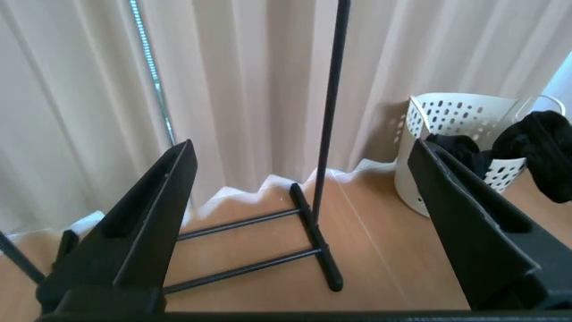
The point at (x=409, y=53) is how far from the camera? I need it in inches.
35.2 inches
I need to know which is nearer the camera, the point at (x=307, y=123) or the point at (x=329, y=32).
The point at (x=329, y=32)
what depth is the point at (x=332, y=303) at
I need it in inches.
31.6 inches
